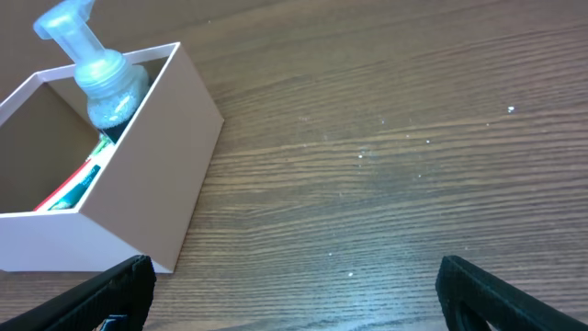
- Could you tell me how far apart the surface at x=523, y=55 and the surface at x=514, y=245 really are? Round it. Use a full sentence.
- distance from the surface at x=523, y=55 to the surface at x=514, y=245 is roughly 0.22m
- Estimate the real-world distance between the surface at x=251, y=269 and the surface at x=253, y=119. Round it. Use a full sentence.
- A string stretched from the surface at x=251, y=269 to the surface at x=253, y=119 would measure 0.18m.
- Of the two, the surface at x=514, y=245 and the surface at x=154, y=160, which one is farther back? Use a full sentence.
- Of the surface at x=514, y=245 and the surface at x=154, y=160, the camera is farther from the surface at x=154, y=160.
